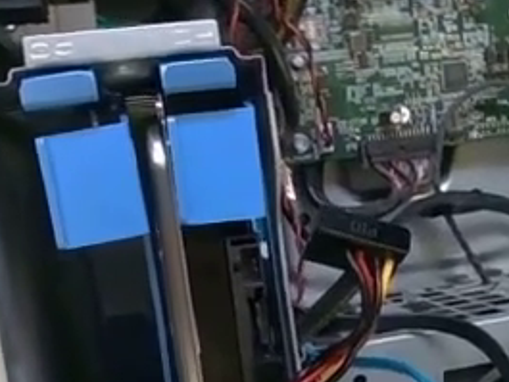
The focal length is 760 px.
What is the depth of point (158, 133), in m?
0.184
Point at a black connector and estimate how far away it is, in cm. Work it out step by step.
Location: (339, 231)
Edge pixels: (311, 232), (404, 256)
Apparent size = sqrt((404 - 311)^2 + (256 - 232)^2) = 96 px
True size ≈ 2.3 cm
Depth = focal length * true size / apparent size = 760 * 2.3 / 96 = 18.2 cm
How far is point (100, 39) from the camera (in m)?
0.173
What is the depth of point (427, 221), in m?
0.345
